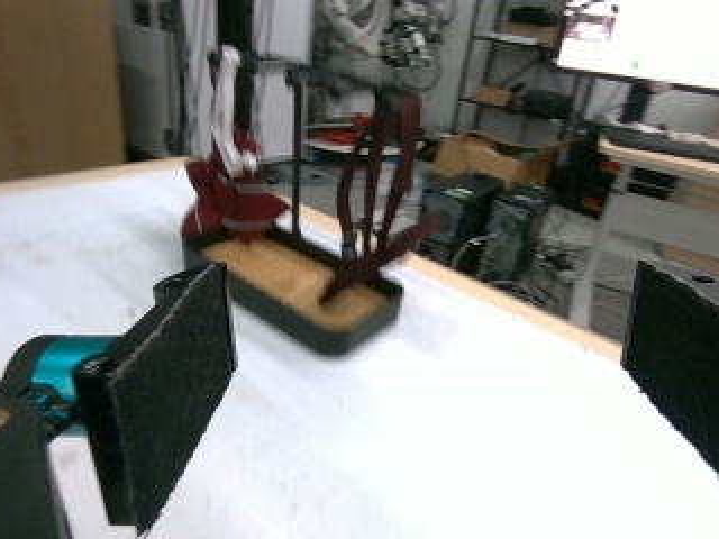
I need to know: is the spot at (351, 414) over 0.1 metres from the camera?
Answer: Yes
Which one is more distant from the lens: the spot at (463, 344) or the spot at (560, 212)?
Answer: The spot at (560, 212)
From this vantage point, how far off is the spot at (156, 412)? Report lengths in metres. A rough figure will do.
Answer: 0.07 metres
